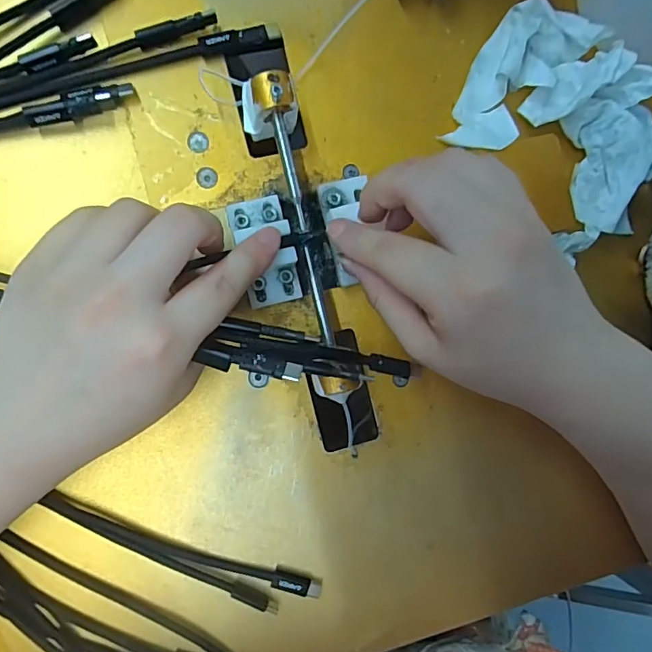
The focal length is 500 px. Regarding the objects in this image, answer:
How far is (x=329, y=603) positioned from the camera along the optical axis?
0.254 metres

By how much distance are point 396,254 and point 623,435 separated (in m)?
0.133

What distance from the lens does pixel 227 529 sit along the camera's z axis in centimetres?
24.7

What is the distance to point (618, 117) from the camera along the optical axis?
26.1cm

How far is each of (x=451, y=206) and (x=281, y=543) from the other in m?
0.184

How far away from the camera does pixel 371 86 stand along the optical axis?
26.8 cm

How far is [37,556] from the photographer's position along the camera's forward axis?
0.757 feet

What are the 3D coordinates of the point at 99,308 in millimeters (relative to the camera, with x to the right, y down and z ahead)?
(-79, -6, 172)

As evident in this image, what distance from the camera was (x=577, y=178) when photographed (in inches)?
10.72

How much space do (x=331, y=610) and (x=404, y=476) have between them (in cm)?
8.0

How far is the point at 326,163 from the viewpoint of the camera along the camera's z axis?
261 mm

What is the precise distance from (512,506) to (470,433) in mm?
48

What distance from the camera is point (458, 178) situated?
0.618 feet

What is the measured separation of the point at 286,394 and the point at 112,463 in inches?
3.63

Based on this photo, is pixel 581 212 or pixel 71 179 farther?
pixel 581 212

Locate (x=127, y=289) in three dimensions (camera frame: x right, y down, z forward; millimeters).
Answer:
(-70, -13, 174)

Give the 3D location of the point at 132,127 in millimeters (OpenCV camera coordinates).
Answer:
(-95, -97, 246)

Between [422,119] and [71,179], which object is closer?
[71,179]

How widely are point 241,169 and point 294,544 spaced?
194 mm

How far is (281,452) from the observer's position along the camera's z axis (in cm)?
25.3
